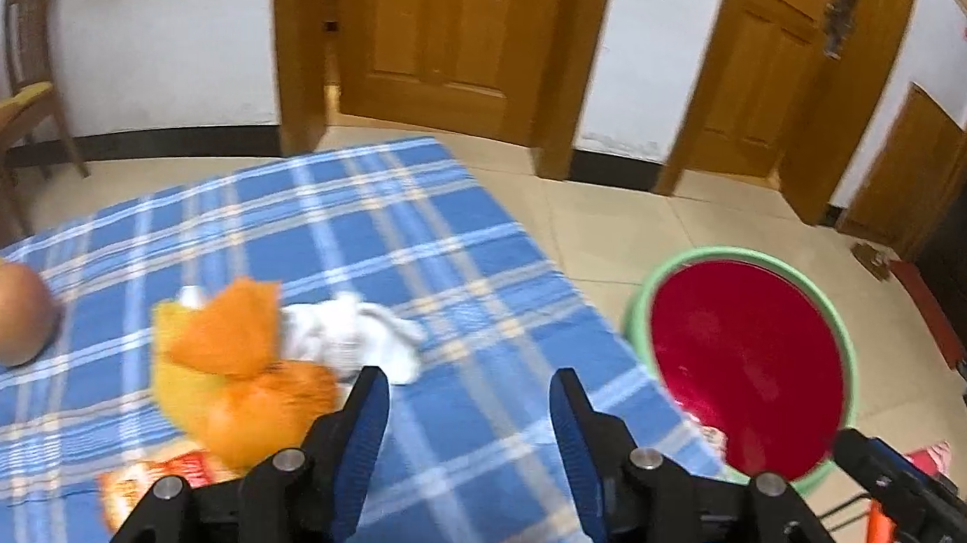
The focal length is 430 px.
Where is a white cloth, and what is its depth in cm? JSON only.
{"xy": [345, 333], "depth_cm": 19.6}
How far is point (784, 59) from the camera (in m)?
1.334
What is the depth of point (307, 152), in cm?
137.8
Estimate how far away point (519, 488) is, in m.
0.188
